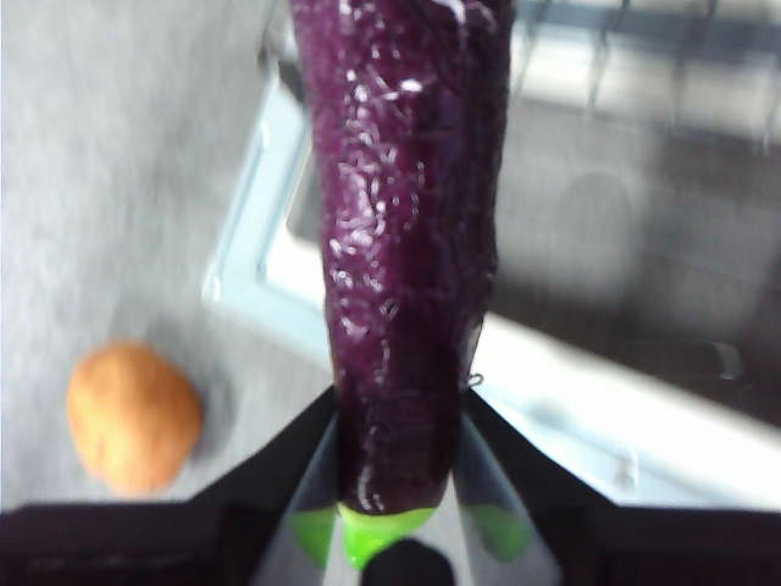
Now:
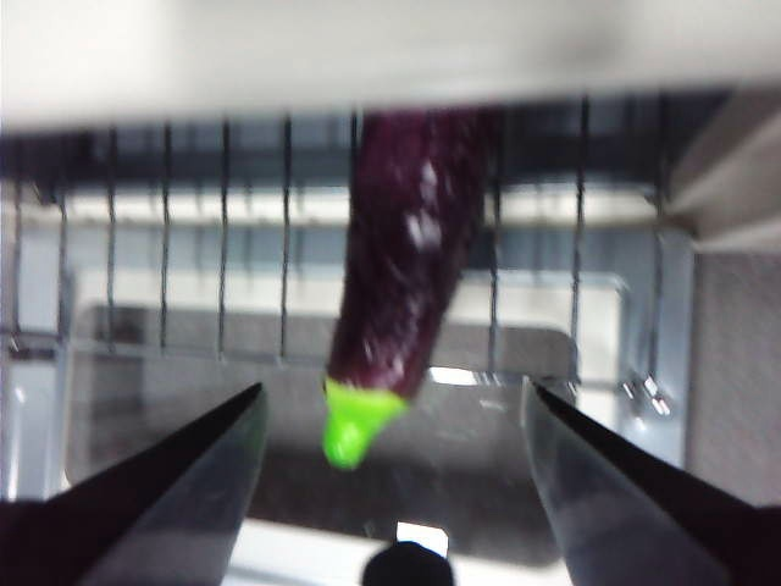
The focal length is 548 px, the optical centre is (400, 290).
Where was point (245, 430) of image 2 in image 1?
on the gripper
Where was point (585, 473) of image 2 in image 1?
on the gripper
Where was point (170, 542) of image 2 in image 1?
on the gripper
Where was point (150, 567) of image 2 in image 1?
on the gripper
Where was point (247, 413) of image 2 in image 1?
on the gripper
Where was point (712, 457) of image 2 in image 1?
out of view
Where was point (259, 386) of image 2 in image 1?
on the gripper
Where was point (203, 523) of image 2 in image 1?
on the gripper
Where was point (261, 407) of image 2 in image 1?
on the gripper
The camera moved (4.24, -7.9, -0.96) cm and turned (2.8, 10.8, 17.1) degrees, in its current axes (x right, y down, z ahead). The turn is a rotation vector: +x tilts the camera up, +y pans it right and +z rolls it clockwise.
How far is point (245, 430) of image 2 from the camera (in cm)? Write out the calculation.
In image 1: it moves with the camera, so can't triangulate
Depth: about 11.1 cm
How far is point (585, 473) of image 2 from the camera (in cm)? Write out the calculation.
In image 1: it moves with the camera, so can't triangulate
Depth: about 10.1 cm
